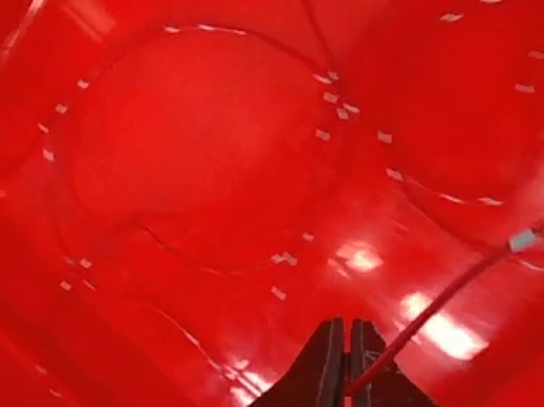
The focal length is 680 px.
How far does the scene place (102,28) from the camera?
0.288 metres

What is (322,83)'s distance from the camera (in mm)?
260

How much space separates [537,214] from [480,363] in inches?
2.60

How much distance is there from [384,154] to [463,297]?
0.065m

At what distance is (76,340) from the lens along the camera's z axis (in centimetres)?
33.6

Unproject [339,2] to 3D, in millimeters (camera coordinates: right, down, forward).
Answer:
(23, -73, 251)

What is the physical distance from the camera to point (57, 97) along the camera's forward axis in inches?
11.98

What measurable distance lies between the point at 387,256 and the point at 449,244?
2.6 cm

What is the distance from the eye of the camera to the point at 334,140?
0.264m

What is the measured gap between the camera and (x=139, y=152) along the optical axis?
0.297 metres

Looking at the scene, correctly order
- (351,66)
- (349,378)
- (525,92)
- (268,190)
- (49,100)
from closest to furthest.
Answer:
(349,378)
(525,92)
(351,66)
(268,190)
(49,100)

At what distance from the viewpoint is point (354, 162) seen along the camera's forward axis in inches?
10.35

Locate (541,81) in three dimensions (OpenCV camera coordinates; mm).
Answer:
(93, -43, 232)

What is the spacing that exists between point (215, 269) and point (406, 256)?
8.5 cm

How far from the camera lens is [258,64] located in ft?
0.878

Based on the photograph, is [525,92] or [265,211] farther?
[265,211]

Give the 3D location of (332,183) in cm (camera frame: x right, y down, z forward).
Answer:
(2.2, -0.7, 26.8)

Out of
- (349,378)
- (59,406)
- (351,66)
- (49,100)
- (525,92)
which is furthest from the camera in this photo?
(59,406)

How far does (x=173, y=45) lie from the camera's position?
0.914 feet

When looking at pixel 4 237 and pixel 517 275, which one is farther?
pixel 4 237

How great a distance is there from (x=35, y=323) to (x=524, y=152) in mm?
244

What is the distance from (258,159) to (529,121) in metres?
0.107

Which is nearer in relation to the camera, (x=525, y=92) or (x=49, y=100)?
(x=525, y=92)
